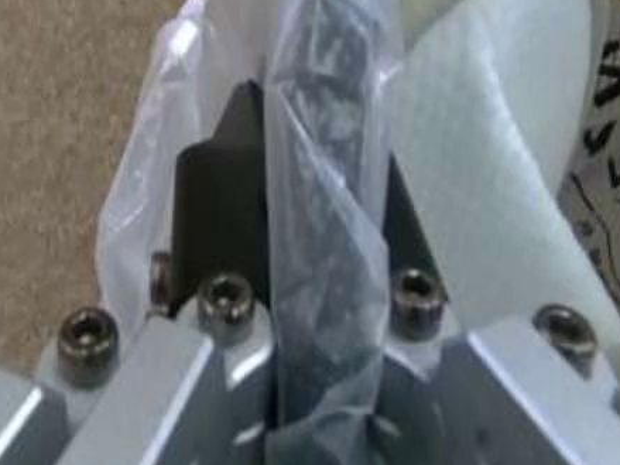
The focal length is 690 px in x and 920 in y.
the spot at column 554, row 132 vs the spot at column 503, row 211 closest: spot at column 503, row 211
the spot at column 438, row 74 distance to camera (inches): 5.8
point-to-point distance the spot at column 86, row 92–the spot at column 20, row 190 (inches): 2.1
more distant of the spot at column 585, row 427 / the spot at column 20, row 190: spot at column 20, row 190
